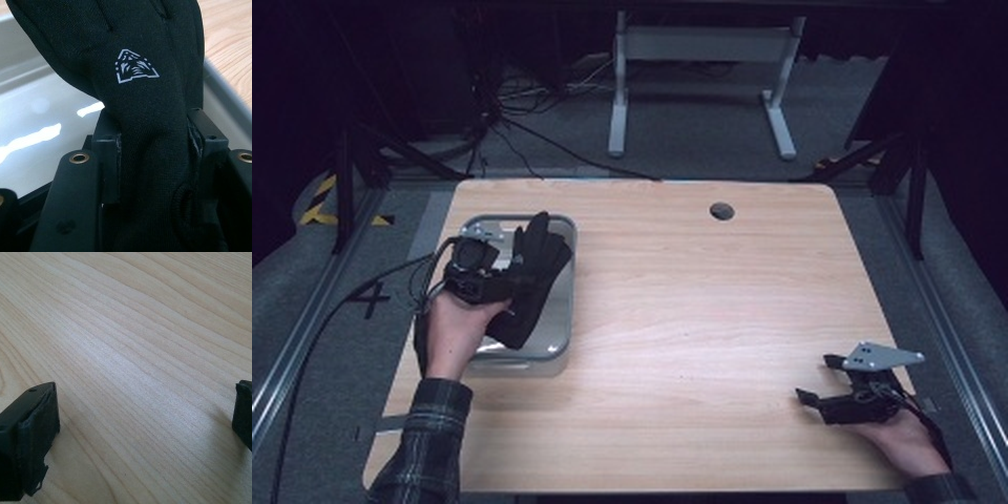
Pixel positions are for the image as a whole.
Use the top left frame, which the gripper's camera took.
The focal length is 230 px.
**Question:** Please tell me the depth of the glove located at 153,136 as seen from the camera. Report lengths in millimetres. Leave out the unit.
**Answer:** 86

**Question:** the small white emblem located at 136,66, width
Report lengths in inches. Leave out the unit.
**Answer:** 0.6

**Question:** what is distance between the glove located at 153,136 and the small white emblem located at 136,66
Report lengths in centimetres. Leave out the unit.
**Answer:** 2.9

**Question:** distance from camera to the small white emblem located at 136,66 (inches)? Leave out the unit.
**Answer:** 3.6

